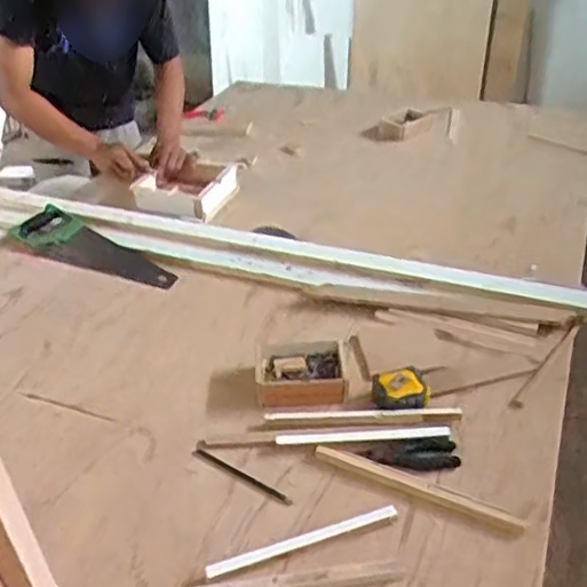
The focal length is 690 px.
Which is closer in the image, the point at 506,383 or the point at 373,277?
the point at 506,383

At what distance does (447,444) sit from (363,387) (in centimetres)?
15.9

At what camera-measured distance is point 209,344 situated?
1.239 metres

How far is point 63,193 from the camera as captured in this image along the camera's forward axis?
1648mm

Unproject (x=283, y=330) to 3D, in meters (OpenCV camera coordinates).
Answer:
(-0.019, 0.067, 1.245)

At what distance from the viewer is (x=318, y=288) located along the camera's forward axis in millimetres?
1303

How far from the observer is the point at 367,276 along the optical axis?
4.271 feet

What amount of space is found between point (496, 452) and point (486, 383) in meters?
0.155

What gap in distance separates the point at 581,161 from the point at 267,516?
5.041ft

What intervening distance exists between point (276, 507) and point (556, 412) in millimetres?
440

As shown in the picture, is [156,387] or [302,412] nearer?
[302,412]

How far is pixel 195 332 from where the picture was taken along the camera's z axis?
4.125 feet

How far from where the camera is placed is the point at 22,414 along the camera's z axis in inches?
41.51

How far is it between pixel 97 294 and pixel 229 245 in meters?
0.283

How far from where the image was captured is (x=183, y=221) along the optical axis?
1.513 m

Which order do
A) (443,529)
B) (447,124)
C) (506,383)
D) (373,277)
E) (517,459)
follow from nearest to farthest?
(443,529), (517,459), (506,383), (373,277), (447,124)

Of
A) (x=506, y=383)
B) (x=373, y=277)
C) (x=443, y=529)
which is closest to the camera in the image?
(x=443, y=529)

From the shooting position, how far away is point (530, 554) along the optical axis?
82.8cm

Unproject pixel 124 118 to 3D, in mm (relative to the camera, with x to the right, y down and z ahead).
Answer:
(-538, -556, 2186)

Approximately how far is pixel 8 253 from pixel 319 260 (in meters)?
0.691

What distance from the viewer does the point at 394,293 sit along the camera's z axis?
127.2 cm

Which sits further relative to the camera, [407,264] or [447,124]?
[447,124]

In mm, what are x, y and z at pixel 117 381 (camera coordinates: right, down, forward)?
(-291, 145, 1124)
